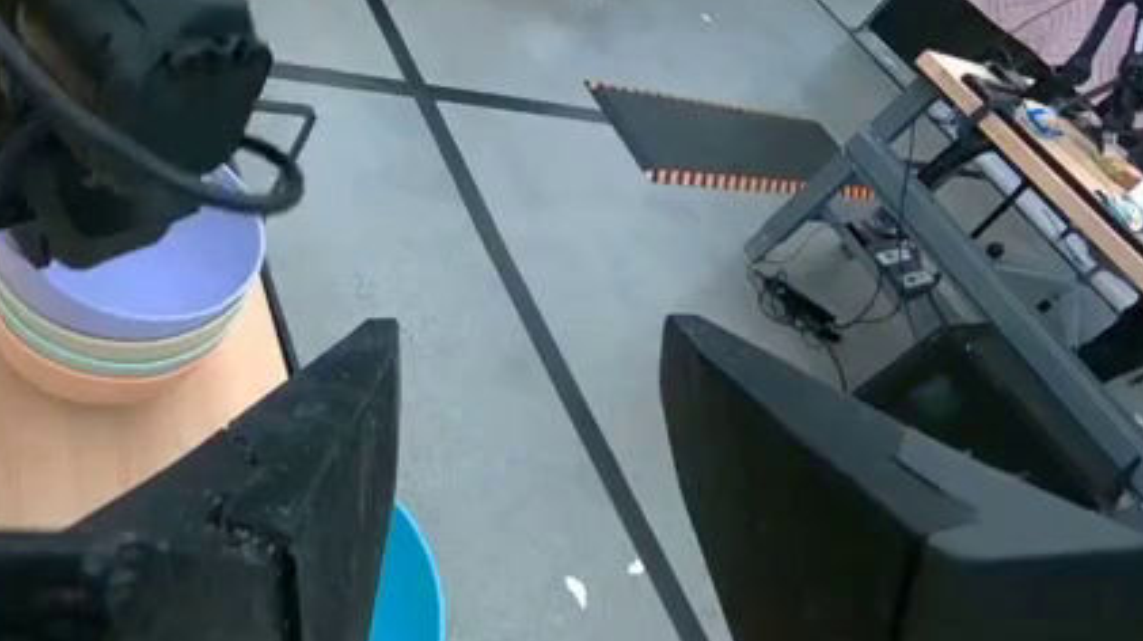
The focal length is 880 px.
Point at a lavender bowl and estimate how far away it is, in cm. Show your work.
Pixel: (158, 291)
Opposite edges: (14, 293), (260, 265)
Size in the image = √((260 − 14)² + (293 − 265)²) = 248 px
Real size ≈ 12.6 cm
Depth = focal length × real size / size in the image = 880 × 12.6 / 248 = 44.7 cm
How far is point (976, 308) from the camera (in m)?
2.285
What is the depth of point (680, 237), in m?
2.751
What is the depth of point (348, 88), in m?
2.487
